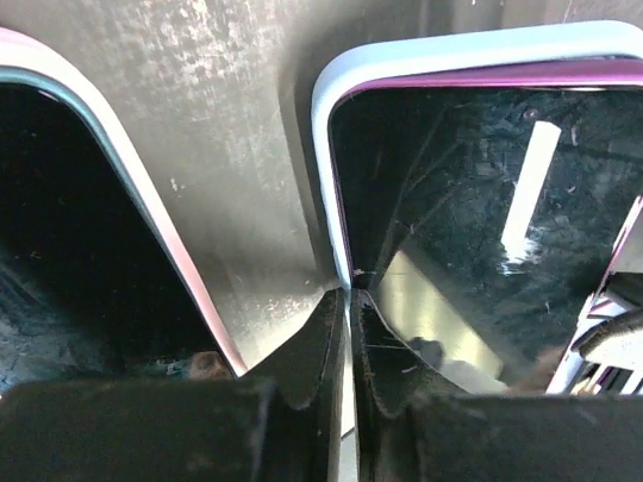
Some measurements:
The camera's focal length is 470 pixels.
farther from camera: the spot at pixel [360, 92] or the spot at pixel [128, 39]?
Answer: The spot at pixel [360, 92].
farther from camera: the spot at pixel [81, 318] or the spot at pixel [623, 195]?
Answer: The spot at pixel [623, 195].
farther from camera: the spot at pixel [169, 31] or the spot at pixel [388, 191]?
Answer: The spot at pixel [388, 191].
